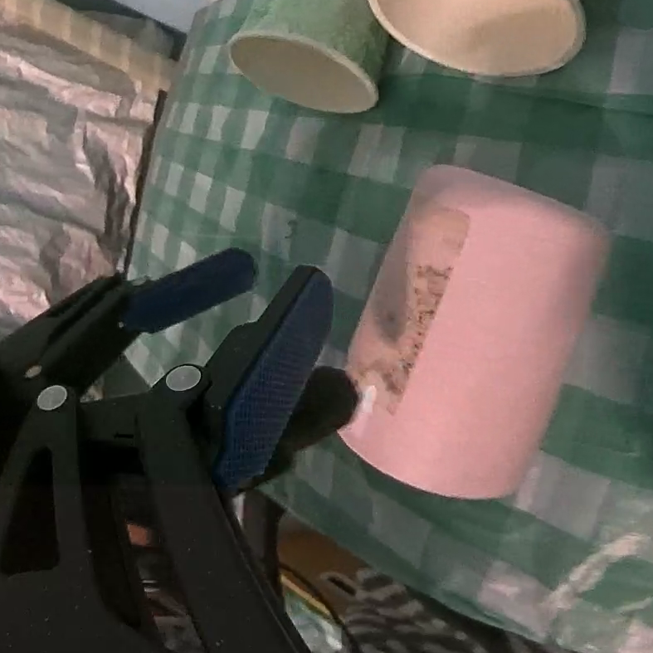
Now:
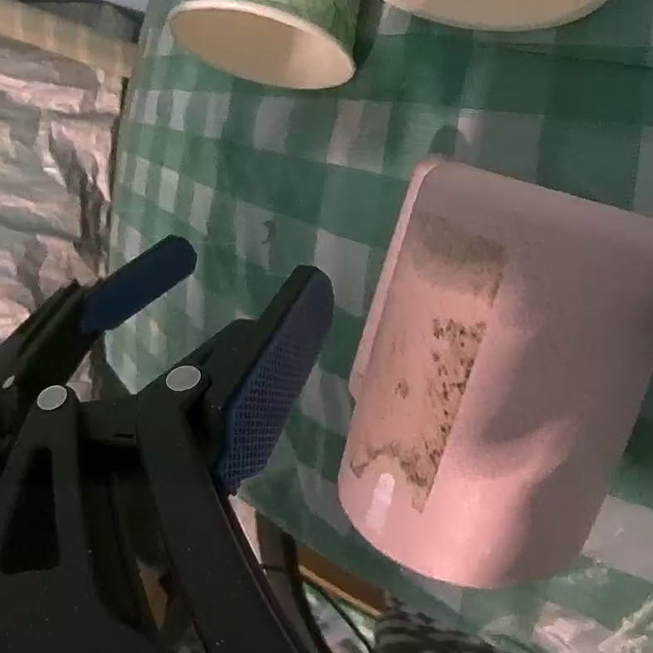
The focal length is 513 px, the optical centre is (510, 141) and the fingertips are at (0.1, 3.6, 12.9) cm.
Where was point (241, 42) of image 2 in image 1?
[289, 70]
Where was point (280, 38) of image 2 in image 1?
[320, 69]
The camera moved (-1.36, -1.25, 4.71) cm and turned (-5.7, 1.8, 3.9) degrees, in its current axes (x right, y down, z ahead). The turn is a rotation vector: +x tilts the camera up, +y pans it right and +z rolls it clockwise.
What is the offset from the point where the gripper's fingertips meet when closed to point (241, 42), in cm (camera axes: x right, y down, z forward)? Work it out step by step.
In image 1: (289, 70)
Lens distortion: too large to triangulate
Depth by eye ≈ 22.4 cm
Right of the camera ≈ -13.2 cm
Down from the camera ≈ -4.9 cm
From the fingertips = (right, down, depth) − fingertips = (-13.2, -4.9, 22.4) − (0.1, 3.6, 12.9) = (-13.3, -8.5, 9.5) cm
Between the fingers? no
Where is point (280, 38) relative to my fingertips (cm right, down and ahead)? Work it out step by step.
In image 1: (320, 69)
Lens distortion: too large to triangulate
Depth by eye ≈ 23.5 cm
Right of the camera ≈ -11.5 cm
Down from the camera ≈ -5.2 cm
From the fingertips = (right, down, depth) − fingertips = (-11.5, -5.2, 23.5) − (0.1, 3.6, 12.9) = (-11.6, -8.8, 10.6) cm
Between the fingers? no
